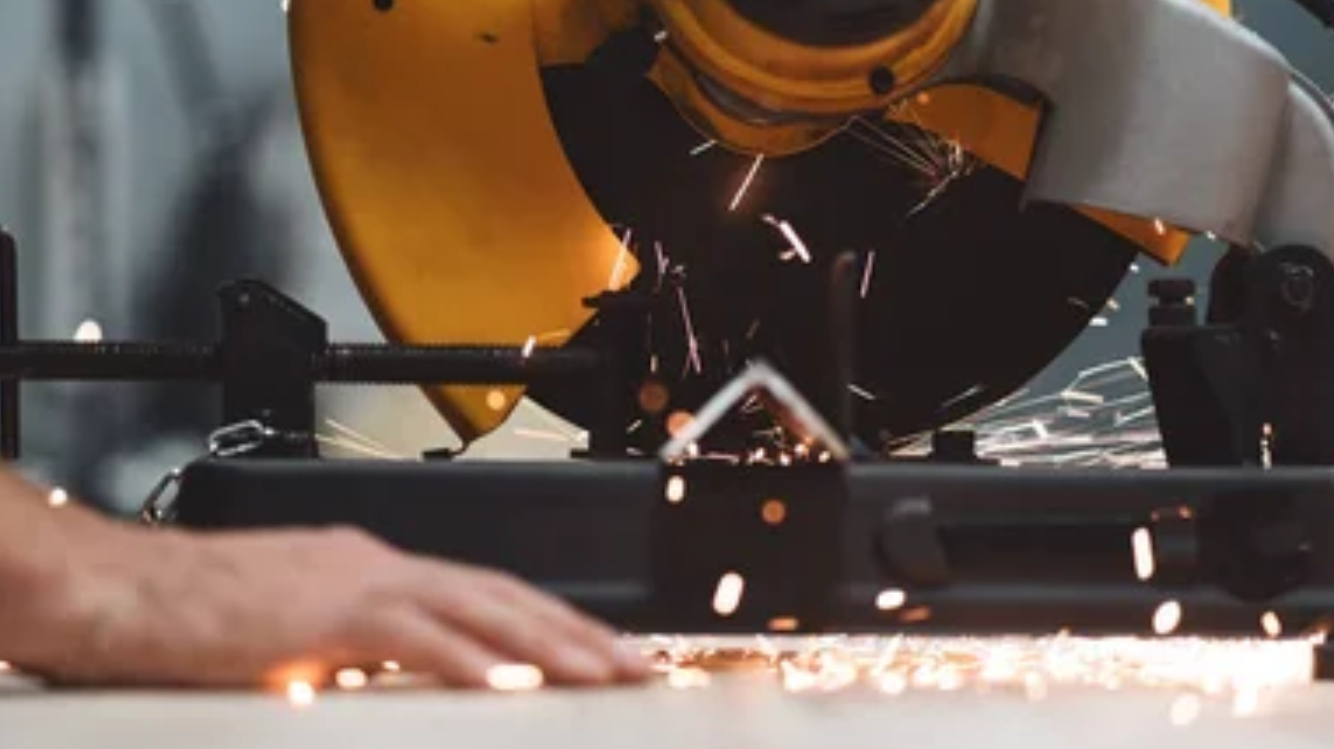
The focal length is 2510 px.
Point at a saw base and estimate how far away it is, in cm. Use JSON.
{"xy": [800, 467], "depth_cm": 82.7}
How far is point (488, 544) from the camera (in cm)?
82.4
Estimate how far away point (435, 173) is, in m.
0.973
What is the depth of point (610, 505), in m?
0.826
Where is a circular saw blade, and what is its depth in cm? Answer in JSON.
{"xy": [814, 211], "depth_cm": 97.1}
